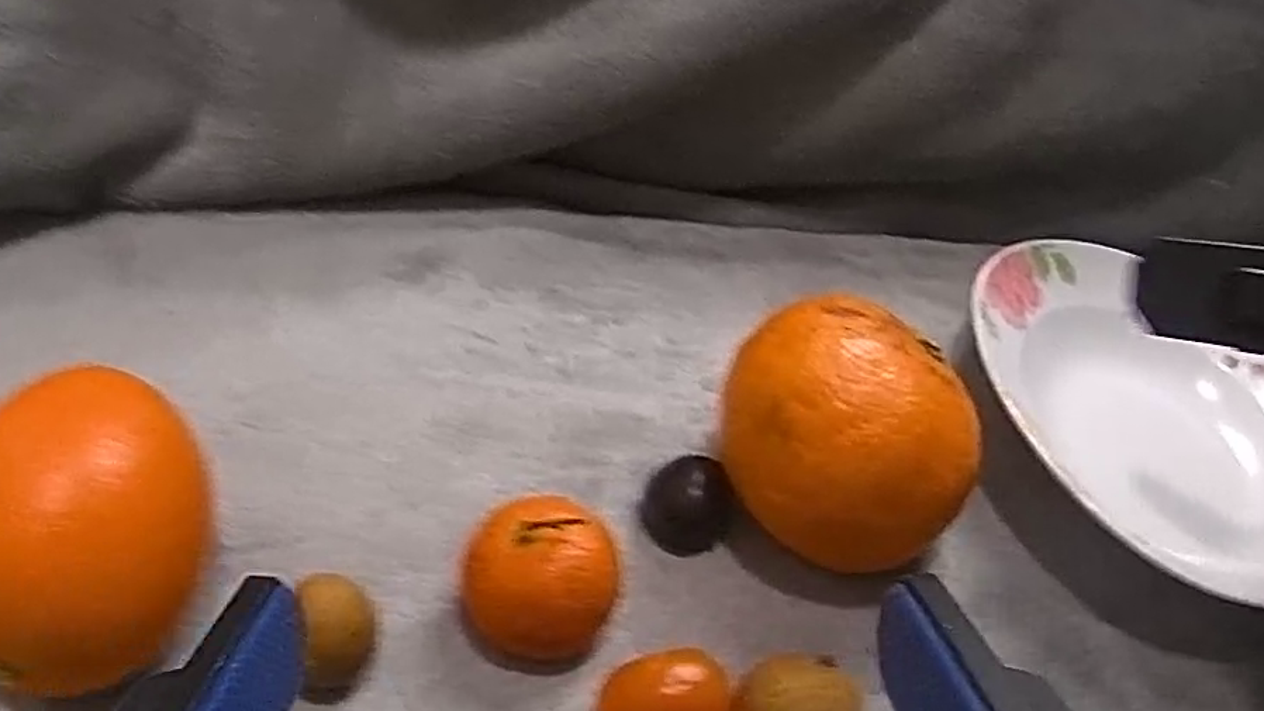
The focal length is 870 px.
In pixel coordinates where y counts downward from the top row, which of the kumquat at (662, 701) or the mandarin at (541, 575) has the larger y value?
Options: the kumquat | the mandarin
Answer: the kumquat
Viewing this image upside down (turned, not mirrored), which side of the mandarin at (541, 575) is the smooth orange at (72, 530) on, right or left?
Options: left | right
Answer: right
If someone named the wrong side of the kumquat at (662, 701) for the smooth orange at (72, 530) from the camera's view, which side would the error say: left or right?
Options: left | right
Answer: right
